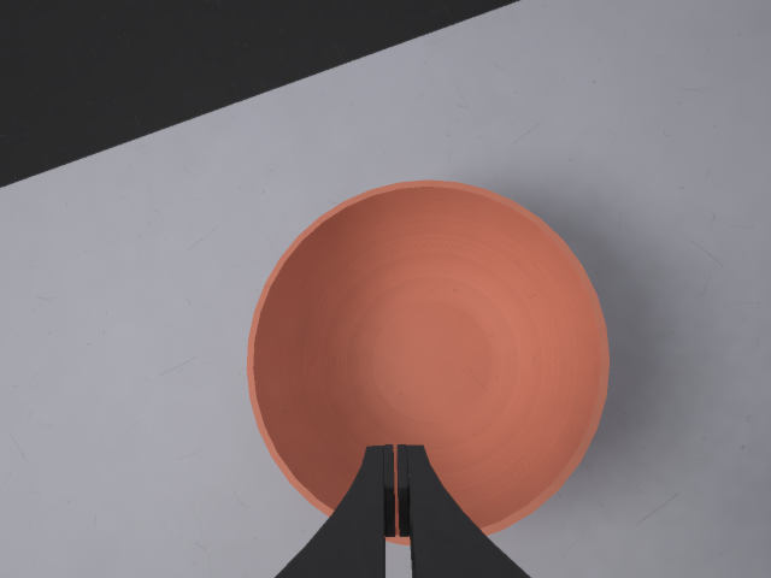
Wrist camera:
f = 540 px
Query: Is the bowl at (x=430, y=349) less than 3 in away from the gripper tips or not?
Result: No.
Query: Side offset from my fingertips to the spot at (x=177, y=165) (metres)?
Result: 0.124 m to the left.
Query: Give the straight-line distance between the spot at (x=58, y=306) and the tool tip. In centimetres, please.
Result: 26.6 cm.
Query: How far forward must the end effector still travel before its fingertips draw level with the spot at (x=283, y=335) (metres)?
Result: 0.114 m.
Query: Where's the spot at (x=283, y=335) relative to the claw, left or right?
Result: Left.
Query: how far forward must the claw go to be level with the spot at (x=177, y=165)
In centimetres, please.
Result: 21.2 cm.
